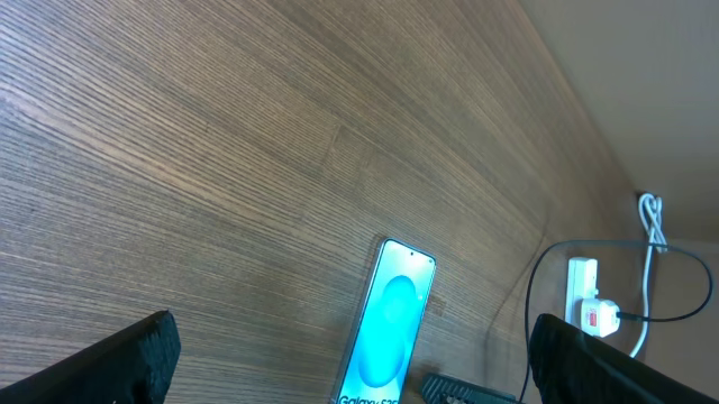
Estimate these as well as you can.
How far do you reckon the surface at [100, 69] is from the surface at [229, 387], in cm? approximately 20.1 centimeters
Report the depth value at the surface at [161, 356]. Answer in cm. approximately 8.7 centimeters
The surface at [229, 220] is less than 10 centimeters from camera, true? nope
Depth reading at the surface at [224, 153], in cm? approximately 22.9 centimeters
How far is it from the surface at [161, 356] over to the surface at [69, 86], in cm? approximately 16.6 centimeters
The surface at [229, 387] is how far from the camera, in cm? approximately 23.3 centimeters
How far would I have to move to get from the surface at [229, 220] to the surface at [685, 141] in a straight line, in cm? approximately 70.6 centimeters
